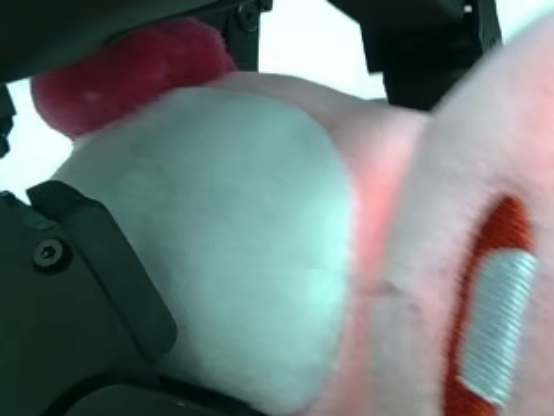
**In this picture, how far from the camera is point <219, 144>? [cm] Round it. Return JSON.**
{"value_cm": 10}

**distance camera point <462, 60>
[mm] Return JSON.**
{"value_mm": 126}

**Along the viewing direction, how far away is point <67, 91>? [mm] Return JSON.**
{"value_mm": 107}

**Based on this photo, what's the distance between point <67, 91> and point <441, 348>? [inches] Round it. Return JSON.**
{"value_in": 3}

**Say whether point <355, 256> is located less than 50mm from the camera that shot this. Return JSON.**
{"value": false}

